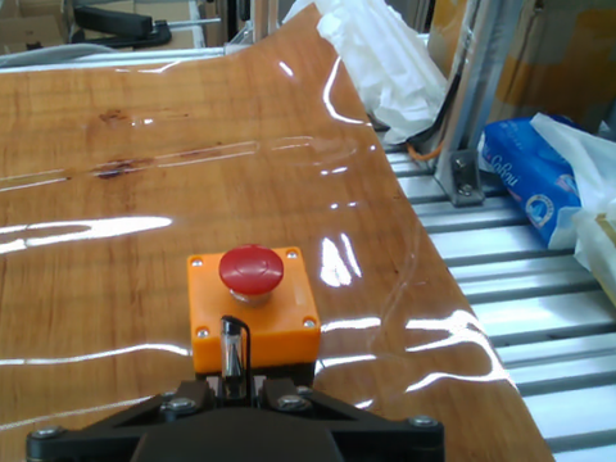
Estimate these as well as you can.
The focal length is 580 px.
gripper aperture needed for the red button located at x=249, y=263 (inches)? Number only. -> 1.5
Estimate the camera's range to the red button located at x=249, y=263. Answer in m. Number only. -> 0.349
